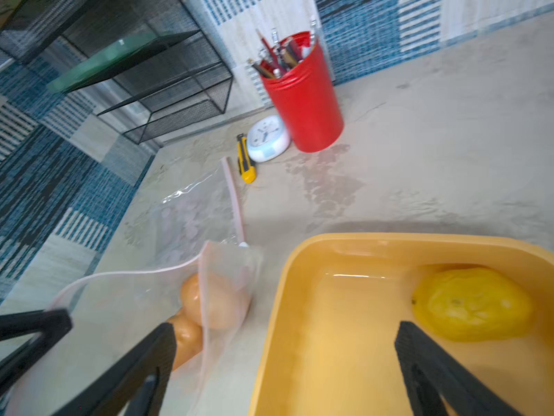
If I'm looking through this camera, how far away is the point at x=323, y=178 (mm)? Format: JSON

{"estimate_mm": 415}

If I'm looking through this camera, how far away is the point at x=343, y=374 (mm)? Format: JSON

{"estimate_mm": 255}

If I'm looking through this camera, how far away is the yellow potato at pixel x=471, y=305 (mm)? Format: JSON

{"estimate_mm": 196}

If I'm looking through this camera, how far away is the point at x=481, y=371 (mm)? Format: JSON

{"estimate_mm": 207}

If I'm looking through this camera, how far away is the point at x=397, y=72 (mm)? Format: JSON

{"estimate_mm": 465}

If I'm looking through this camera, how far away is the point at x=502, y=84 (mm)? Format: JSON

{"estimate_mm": 347}

